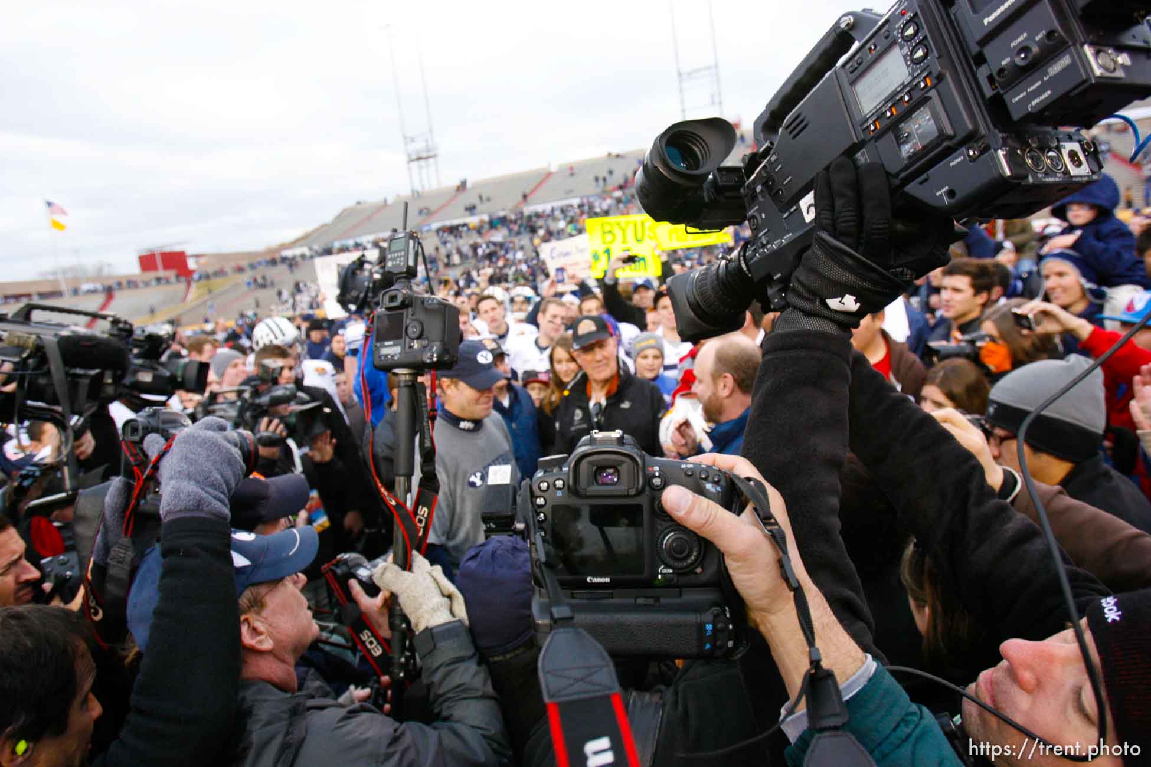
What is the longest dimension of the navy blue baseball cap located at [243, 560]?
around 10.0 inches
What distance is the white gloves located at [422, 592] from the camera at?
The camera is 40.1 inches from the white gloves located at [422, 592].
